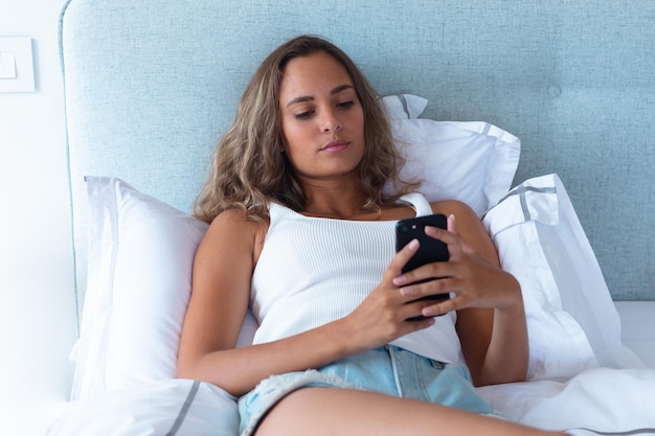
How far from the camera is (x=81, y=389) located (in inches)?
56.9

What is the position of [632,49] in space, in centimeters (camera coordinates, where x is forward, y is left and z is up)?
(179, -66, 36)

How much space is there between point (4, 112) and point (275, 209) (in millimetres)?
842

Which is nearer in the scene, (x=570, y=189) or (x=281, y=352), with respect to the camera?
(x=281, y=352)

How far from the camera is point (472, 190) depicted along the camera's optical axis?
68.3 inches

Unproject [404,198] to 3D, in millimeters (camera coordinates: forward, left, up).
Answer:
(1609, -149, 38)

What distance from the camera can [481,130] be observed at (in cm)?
171

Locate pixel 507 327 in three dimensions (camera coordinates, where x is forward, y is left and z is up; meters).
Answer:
(1.32, -0.29, -0.17)

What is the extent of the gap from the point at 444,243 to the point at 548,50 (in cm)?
82

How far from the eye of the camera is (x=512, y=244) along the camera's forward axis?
1574mm

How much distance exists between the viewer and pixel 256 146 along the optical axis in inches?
62.8

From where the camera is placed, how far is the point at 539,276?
154 centimetres

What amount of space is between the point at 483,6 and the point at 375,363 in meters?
0.89

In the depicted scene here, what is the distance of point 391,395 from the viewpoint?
111cm

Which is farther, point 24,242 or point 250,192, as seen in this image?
point 24,242

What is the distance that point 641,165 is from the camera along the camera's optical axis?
181 centimetres

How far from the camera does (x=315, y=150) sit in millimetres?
1536

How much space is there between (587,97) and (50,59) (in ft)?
4.02

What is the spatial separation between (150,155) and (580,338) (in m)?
0.92

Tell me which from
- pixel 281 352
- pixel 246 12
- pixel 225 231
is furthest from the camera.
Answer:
pixel 246 12

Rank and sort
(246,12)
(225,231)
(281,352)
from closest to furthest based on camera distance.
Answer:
(281,352) → (225,231) → (246,12)

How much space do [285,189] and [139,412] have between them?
24.4 inches
